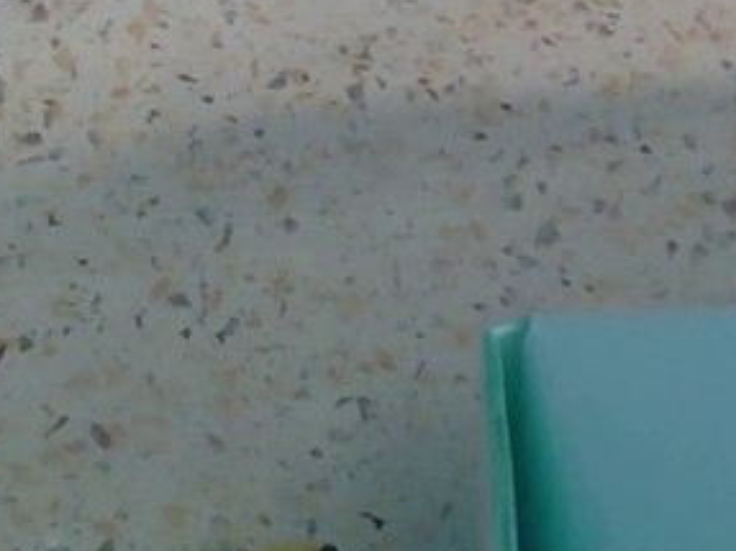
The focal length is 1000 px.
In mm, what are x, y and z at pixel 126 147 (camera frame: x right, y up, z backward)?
(-35, 19, -151)

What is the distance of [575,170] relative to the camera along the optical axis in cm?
14.9

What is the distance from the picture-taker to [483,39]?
0.505ft

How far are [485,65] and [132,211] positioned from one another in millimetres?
57

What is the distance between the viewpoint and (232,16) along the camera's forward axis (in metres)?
0.155

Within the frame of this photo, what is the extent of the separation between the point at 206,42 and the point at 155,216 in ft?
0.093

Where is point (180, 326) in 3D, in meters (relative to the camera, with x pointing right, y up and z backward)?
(-0.026, -0.007, -0.145)

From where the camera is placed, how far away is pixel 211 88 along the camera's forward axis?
153mm

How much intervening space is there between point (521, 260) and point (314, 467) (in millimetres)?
42

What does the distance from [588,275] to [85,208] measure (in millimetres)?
74

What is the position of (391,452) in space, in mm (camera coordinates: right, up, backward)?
(3, -25, -141)

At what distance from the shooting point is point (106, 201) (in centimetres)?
14.9

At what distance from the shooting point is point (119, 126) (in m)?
0.152

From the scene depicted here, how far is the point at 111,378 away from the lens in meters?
0.144

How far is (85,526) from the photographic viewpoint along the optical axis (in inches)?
5.49

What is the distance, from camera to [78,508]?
14.0 cm
